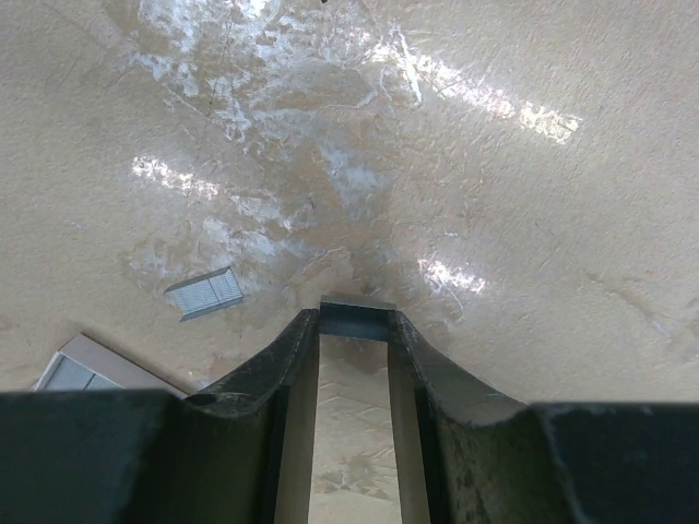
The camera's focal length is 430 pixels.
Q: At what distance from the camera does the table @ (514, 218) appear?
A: 5.9 inches
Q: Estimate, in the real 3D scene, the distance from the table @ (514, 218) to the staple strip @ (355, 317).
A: 2.6 inches
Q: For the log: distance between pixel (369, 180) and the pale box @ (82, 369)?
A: 5.2 inches
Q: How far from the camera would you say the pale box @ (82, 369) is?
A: 6.4 inches
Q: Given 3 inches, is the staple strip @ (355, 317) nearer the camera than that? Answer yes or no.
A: no
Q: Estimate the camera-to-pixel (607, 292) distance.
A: 6.3 inches
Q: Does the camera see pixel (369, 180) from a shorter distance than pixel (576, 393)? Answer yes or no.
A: yes
